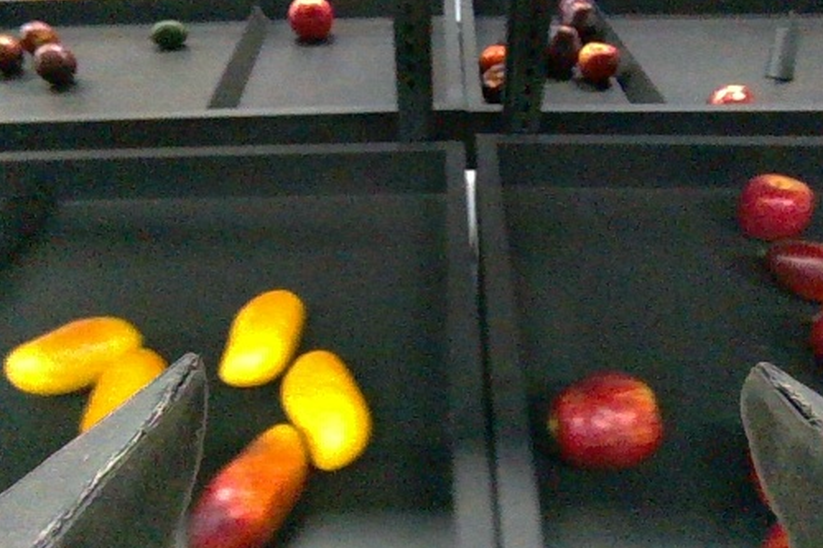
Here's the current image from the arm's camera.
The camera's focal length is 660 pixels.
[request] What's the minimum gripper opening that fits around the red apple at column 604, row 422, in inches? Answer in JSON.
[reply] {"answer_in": 3}
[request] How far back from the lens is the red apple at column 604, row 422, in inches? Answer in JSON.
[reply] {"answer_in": 20}
